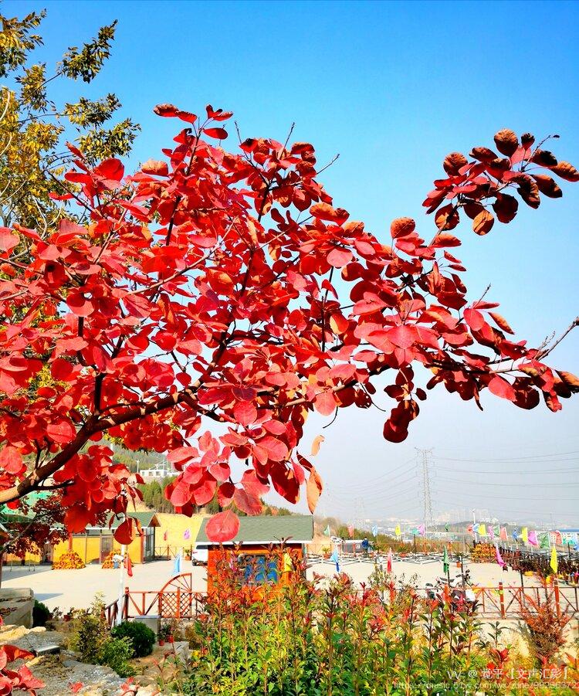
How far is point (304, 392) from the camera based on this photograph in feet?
4.59

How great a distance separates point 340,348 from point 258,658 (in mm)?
3352

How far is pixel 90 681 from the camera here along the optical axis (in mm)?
6938

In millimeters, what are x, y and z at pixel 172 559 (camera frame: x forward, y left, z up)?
(32656, 6989, -12640)

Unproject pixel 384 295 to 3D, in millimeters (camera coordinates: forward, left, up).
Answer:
(1344, -233, 129)

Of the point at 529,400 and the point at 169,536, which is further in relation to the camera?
the point at 169,536

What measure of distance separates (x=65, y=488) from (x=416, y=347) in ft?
4.90

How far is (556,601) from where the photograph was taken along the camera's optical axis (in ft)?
31.2

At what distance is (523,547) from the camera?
30.5 metres

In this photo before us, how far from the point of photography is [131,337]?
1.69 meters

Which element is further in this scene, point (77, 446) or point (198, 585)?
point (198, 585)

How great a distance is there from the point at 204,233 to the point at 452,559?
3087cm

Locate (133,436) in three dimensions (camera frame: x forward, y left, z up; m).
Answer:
(2.17, 0.62, -0.35)

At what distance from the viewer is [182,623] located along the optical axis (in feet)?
36.8

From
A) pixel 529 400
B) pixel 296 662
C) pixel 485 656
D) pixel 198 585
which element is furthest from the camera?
pixel 198 585

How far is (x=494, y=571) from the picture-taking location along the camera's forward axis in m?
23.8

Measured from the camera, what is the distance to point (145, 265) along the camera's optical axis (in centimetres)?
157

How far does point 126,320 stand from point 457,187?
91 centimetres

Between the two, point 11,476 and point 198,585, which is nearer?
point 11,476

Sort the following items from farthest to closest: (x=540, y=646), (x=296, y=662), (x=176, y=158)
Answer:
(x=540, y=646), (x=296, y=662), (x=176, y=158)

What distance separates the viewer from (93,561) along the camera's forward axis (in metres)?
30.1

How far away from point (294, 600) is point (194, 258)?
10.5ft

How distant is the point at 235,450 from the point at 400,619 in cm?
445
